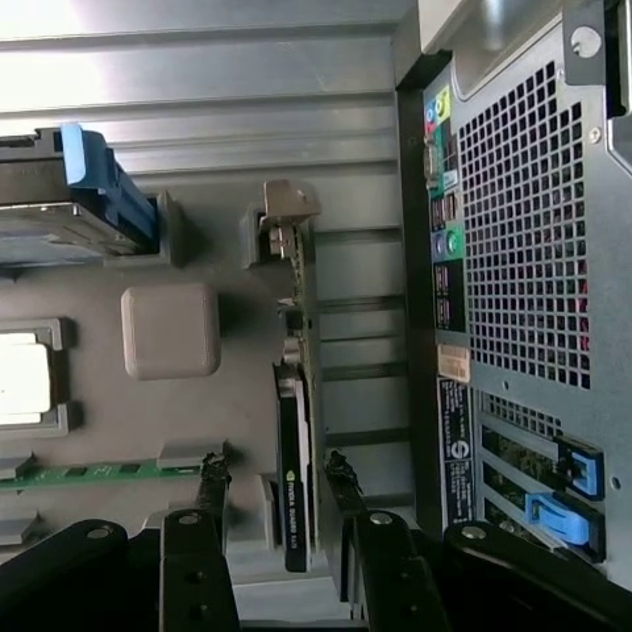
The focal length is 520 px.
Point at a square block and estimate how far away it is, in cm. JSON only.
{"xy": [169, 321], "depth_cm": 15.7}
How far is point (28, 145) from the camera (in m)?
0.145
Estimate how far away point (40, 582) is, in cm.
8.3
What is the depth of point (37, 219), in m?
0.156
